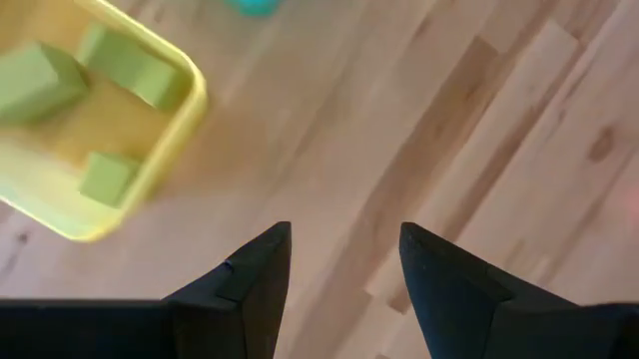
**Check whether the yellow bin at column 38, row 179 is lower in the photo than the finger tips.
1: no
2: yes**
1

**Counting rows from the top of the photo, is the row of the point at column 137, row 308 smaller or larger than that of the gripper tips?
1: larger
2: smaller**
1

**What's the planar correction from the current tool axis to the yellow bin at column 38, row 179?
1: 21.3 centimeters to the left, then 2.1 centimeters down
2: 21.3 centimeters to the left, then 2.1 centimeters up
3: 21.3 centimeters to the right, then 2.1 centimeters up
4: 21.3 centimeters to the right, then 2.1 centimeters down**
1

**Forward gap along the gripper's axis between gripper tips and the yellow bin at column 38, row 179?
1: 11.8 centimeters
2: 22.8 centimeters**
1

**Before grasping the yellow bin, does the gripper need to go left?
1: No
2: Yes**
2

